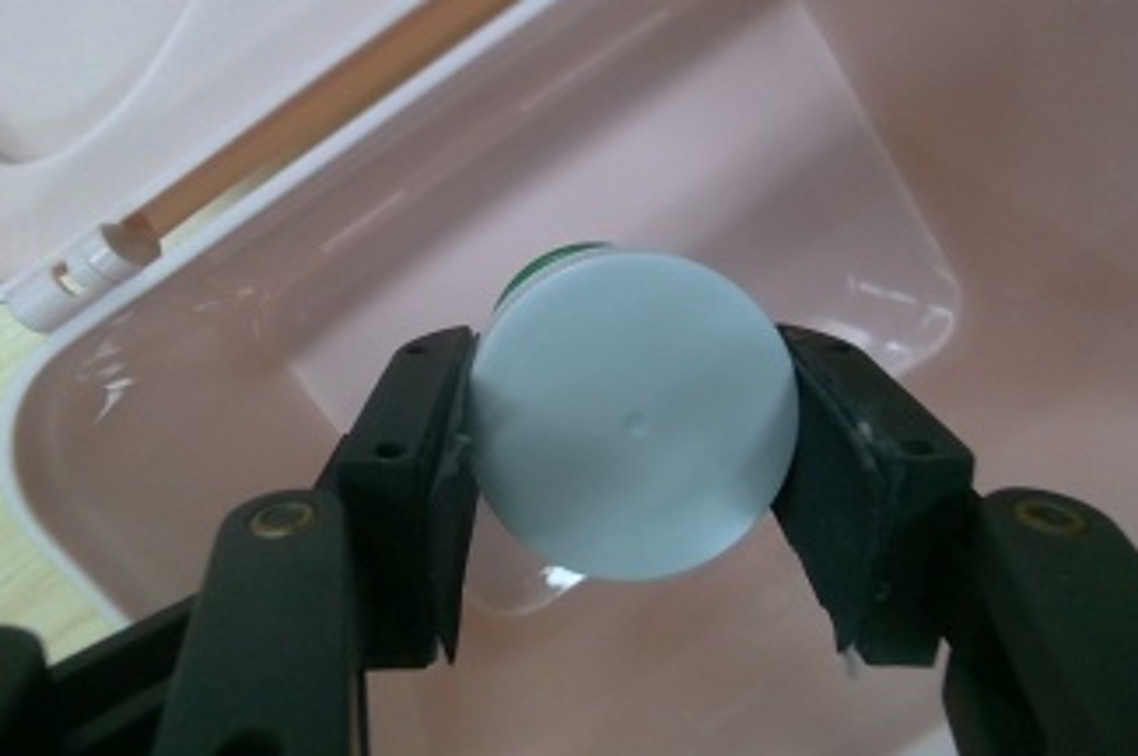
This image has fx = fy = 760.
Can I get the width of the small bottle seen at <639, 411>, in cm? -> I'd say 3.7 centimetres.
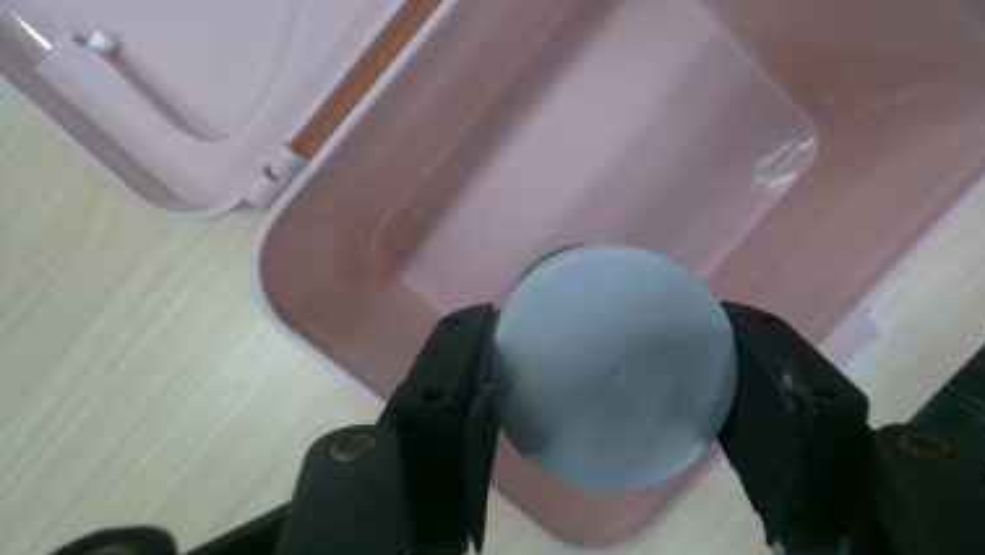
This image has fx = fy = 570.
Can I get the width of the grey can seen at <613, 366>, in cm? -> I'd say 3.7 centimetres.
